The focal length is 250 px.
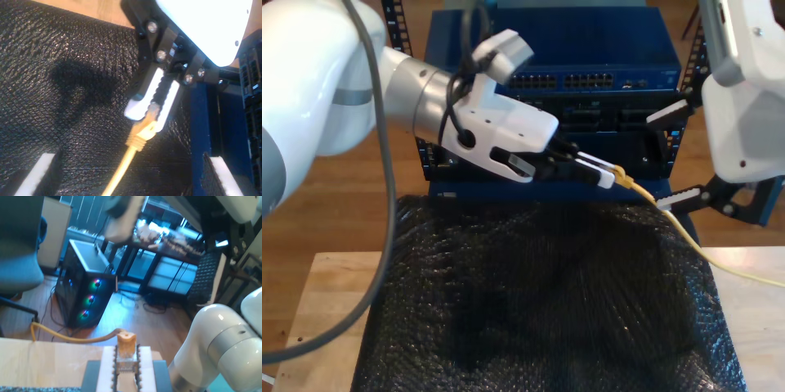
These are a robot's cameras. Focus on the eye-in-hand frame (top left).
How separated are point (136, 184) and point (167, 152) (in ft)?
0.329

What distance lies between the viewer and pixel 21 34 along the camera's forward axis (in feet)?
1.676

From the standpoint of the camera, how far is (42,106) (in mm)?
490

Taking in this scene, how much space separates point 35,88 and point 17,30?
12.5cm

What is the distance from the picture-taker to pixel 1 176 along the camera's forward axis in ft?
1.412

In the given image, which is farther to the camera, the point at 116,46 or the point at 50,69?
the point at 116,46

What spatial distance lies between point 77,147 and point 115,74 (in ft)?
0.600

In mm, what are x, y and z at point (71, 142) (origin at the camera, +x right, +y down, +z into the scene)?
(-123, 89, 490)

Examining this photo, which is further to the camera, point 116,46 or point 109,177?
point 116,46

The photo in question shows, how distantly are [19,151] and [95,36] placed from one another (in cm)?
29.2

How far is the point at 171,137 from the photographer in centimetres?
57.7

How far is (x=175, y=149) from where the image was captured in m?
0.572

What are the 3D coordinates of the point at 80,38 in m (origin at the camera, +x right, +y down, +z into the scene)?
(-0.119, -0.130, 0.558)

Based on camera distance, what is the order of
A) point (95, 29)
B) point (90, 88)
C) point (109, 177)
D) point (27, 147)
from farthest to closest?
point (95, 29) > point (90, 88) > point (109, 177) > point (27, 147)

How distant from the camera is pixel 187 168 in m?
0.569

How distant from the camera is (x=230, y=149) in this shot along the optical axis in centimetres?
61.7

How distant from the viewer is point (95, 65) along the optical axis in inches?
21.90

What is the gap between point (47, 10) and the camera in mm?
547

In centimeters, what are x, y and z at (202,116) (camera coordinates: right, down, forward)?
(18.3, 5.2, 67.3)

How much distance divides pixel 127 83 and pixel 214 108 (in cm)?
26.4

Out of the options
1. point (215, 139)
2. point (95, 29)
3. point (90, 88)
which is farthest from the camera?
point (215, 139)

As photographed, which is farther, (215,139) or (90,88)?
(215,139)

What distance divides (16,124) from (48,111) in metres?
0.061
